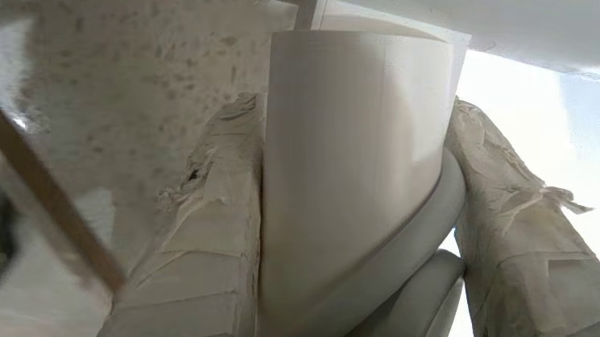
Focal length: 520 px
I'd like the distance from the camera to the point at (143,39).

191 millimetres

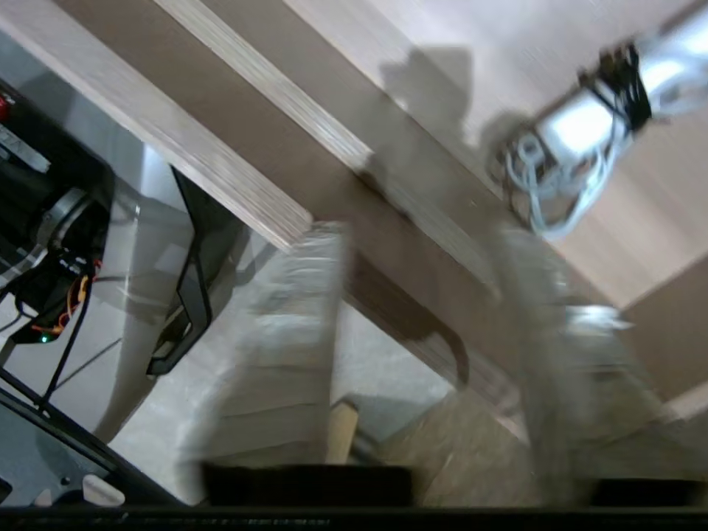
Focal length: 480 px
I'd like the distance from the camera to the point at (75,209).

555 millimetres

